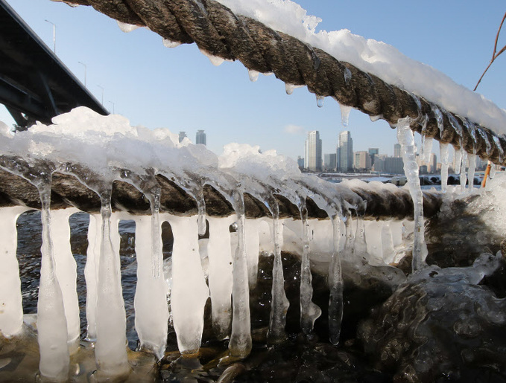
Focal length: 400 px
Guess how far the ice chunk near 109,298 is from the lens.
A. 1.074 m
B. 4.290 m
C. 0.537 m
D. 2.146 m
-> C
